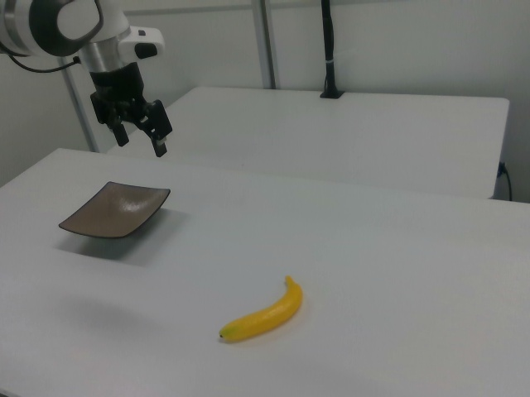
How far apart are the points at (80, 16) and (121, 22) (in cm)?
9.2
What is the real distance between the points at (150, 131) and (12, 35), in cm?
25.4
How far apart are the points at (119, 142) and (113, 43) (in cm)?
21.6
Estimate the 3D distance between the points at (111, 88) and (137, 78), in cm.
4.6
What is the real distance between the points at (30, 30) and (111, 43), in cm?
13.1
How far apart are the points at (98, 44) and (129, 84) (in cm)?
8.1
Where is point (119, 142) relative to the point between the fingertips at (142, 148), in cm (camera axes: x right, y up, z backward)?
-4.4, 1.1, -0.8
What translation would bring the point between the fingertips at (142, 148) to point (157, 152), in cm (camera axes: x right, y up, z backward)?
3.5, -1.1, 3.6
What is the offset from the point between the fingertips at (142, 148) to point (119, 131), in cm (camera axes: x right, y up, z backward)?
-4.2, 3.0, -0.2
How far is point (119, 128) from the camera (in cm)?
90.3
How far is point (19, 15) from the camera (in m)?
0.628
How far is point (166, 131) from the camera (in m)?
0.836
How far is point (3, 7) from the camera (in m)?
0.638
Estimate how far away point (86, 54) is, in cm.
74.6
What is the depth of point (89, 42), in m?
0.734
